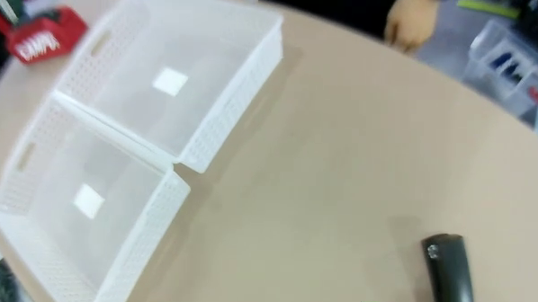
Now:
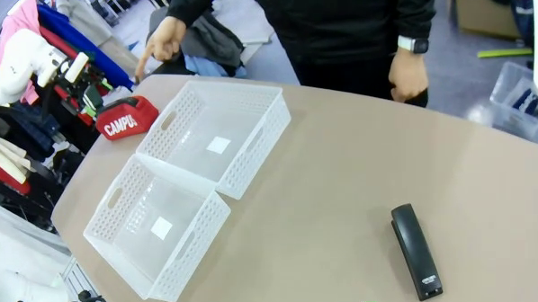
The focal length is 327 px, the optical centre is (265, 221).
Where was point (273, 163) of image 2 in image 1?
[253, 122]
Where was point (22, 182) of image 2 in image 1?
out of view
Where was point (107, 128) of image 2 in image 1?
[22, 49]
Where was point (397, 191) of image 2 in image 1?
[430, 197]
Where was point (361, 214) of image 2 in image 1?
[382, 222]
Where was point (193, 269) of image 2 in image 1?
[140, 271]
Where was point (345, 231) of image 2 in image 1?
[360, 244]
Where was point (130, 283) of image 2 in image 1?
[57, 300]
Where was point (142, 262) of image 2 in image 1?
[68, 248]
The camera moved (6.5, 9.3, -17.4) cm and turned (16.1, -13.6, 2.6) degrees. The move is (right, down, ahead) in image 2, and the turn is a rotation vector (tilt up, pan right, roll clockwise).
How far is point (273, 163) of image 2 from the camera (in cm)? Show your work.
Match in image 1: (253, 122)
Lens distortion: small
Corrected for the turn = (253, 122) rotated by (-16.1, 13.6, -2.6) degrees = (328, 215)
Parallax in x = 328 − 273 = 55 px
Pixels from centre = 328 − 265 = 63 px
Depth = (focal length × move right − pixels from centre × move ahead) / parallax = (327 × 6.5 − 63 × (-17.4)) / 55 = (2125.5 − (-1096.2)) / 55 = 3221.7 / 55 = 58.6 cm
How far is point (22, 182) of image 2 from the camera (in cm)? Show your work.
Match in image 1: out of view, so can't triangulate
Depth ≈ 162.3 cm
